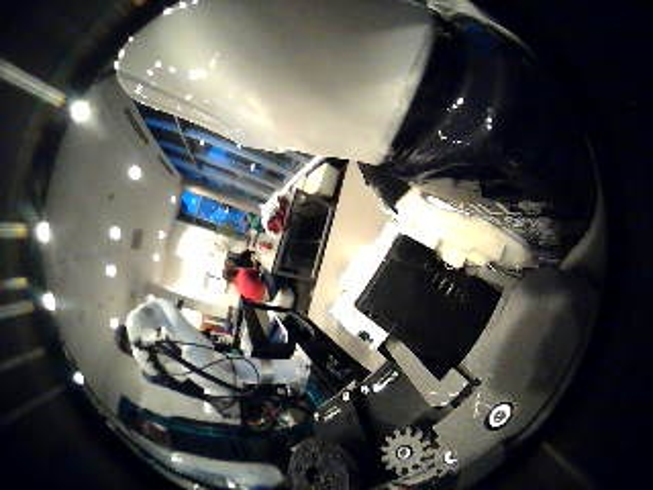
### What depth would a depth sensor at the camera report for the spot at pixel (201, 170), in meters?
3.93

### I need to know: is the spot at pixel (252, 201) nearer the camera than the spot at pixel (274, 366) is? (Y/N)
N

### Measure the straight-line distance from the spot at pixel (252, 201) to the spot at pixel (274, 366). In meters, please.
6.02

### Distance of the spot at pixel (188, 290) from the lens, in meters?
4.17

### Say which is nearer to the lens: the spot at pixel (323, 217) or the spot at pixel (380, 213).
spot at pixel (380, 213)

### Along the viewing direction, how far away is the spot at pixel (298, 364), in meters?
0.48

